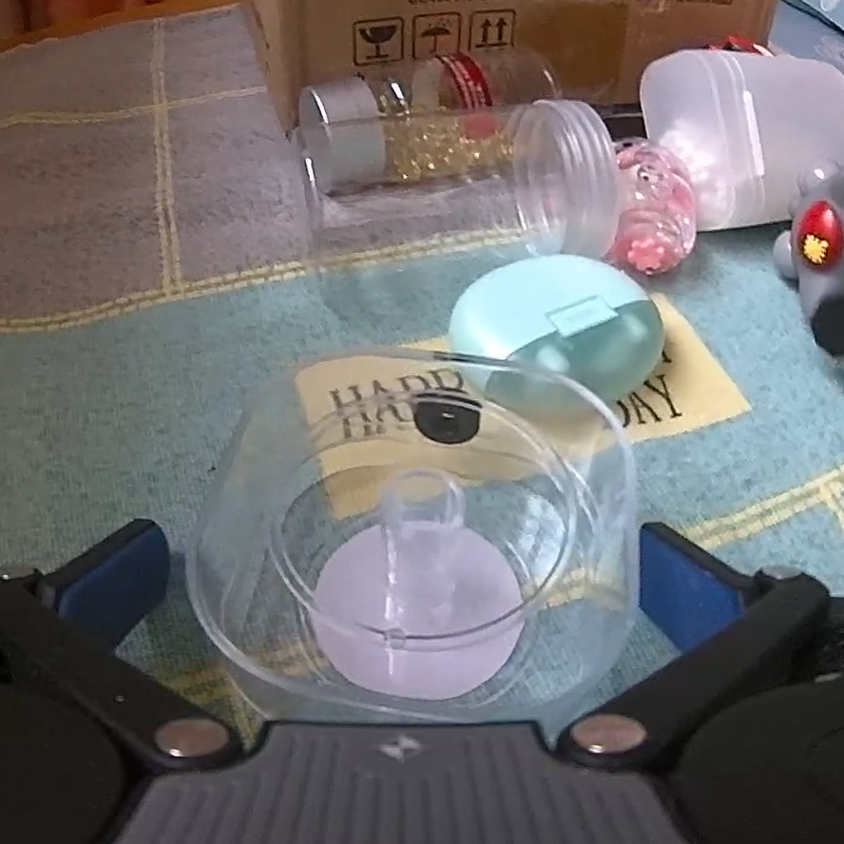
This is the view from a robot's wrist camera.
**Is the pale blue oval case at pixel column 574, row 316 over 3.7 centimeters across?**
yes

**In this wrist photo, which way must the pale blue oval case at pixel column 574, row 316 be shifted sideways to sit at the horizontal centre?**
left

